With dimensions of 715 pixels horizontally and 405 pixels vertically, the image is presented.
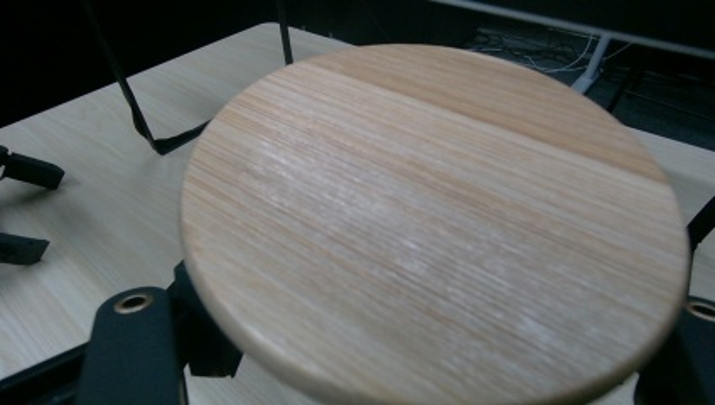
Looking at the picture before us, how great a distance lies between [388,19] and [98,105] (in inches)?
58.74

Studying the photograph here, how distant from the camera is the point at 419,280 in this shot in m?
0.06

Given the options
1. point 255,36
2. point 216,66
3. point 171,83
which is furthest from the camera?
point 255,36

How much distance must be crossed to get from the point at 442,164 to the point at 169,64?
23.11 inches

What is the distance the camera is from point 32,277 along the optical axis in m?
0.28

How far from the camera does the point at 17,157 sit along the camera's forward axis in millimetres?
323

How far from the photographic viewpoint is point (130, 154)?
1.280 feet

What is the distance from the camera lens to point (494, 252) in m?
0.06

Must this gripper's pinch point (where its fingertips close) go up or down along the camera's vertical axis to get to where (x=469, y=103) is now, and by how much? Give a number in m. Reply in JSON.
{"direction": "up", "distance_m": 0.031}

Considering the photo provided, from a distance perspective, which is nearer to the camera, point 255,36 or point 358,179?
point 358,179

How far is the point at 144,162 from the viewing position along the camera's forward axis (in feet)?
1.24

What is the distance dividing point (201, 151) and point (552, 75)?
209.7cm

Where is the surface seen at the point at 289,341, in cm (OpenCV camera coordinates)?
(-1.0, 2.1, 5.4)

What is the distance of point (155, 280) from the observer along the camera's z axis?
0.913 ft

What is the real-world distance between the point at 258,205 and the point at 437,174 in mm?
36

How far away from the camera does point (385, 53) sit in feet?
0.34

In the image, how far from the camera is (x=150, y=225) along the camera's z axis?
31.8 cm

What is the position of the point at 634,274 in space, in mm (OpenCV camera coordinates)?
(47, 12, 61)

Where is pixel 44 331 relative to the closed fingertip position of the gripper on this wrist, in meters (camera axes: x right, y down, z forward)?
(-0.223, 0.082, 0.138)

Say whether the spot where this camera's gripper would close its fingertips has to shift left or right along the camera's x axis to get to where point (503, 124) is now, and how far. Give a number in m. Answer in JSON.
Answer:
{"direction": "right", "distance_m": 0.025}

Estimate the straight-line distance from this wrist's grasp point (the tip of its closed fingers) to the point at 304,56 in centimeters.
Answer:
50.9

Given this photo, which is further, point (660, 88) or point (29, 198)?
point (660, 88)

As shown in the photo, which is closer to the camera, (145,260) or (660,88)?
(145,260)

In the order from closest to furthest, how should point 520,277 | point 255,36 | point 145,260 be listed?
point 520,277 → point 145,260 → point 255,36

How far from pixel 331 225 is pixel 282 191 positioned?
13 millimetres

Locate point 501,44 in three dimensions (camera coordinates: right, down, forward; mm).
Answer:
(819, -890, 2062)

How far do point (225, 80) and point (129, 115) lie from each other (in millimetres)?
131
